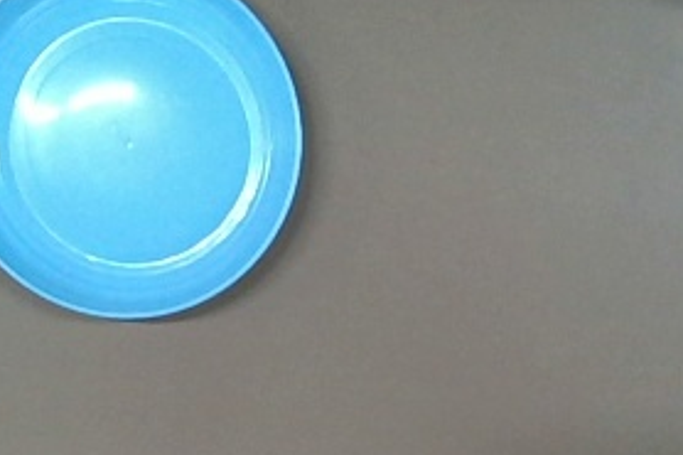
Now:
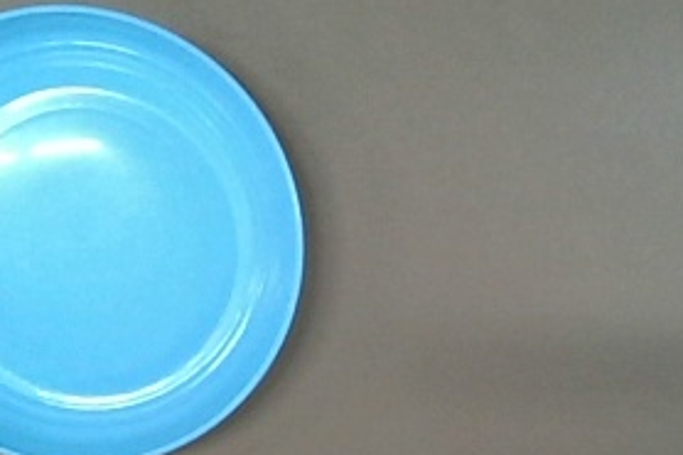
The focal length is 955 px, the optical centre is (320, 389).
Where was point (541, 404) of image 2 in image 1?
[494, 274]
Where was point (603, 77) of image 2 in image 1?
[537, 9]
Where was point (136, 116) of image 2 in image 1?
[170, 40]
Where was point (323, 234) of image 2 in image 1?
[317, 135]
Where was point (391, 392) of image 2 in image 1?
[373, 263]
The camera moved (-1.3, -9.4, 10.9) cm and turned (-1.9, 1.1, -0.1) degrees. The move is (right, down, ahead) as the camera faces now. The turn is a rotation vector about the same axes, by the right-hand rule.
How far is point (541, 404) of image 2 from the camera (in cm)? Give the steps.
Match in image 1: (494, 274)
Lens distortion: small
Without the rotation = (494, 274) rotated by (1.9, -1.1, 0.1) degrees = (476, 242)
Disparity in y = 242 - 404 = -162 px
Pixels from centre = 242 - 389 = -147 px
Depth = (focal length * move down - pixels from centre * move ahead) / disparity = (955 * (-9.4) - (-147) * 10.9) / (-162) = (-8977 - (-1602.3)) / (-162) = -7374.7 / (-162) = 45.5 cm
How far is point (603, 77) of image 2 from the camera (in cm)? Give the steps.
Match in image 1: (537, 9)
Lens distortion: small
Without the rotation = (537, 9) rotated by (1.9, -1.1, 0.1) degrees = (521, -26)
Disparity in y = -26 - 77 = -103 px
Pixels from centre = -26 - 389 = -415 px
Depth = (focal length * move down - pixels from centre * move ahead) / disparity = (955 * (-9.4) - (-415) * 10.9) / (-103) = (-8977 - (-4523.5)) / (-103) = -4453.5 / (-103) = 43.2 cm
